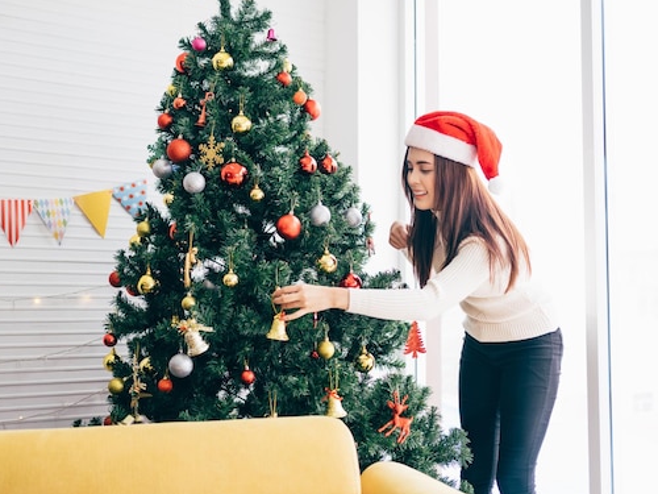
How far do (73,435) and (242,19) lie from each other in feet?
4.15

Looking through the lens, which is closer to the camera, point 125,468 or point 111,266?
point 125,468

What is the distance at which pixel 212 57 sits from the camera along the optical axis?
200 cm

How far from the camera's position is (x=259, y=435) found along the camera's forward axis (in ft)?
4.59

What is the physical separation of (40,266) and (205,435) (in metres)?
1.79

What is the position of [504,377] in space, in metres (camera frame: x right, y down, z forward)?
(0.53, 0.40, 2.10)

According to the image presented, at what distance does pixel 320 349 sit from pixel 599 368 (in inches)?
37.7

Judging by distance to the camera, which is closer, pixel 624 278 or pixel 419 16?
pixel 624 278

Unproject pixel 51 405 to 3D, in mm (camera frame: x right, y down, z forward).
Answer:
(-1138, 649, 2860)

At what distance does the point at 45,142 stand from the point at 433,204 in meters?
1.70

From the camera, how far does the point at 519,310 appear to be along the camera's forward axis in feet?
6.78

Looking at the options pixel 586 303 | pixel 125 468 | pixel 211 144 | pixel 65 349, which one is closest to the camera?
pixel 125 468

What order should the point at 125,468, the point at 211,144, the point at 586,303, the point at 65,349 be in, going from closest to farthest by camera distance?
the point at 125,468, the point at 211,144, the point at 586,303, the point at 65,349

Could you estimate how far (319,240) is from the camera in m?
1.92

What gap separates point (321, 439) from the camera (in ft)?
4.68

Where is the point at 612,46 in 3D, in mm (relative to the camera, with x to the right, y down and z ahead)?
(927, -654, 2255)

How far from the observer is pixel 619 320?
220 cm

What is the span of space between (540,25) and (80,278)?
2.11 meters

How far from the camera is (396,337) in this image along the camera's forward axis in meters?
2.03

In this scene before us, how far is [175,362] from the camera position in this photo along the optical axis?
1.77 m

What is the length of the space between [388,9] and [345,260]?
185cm

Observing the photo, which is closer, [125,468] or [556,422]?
[125,468]

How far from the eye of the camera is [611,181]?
2235 millimetres
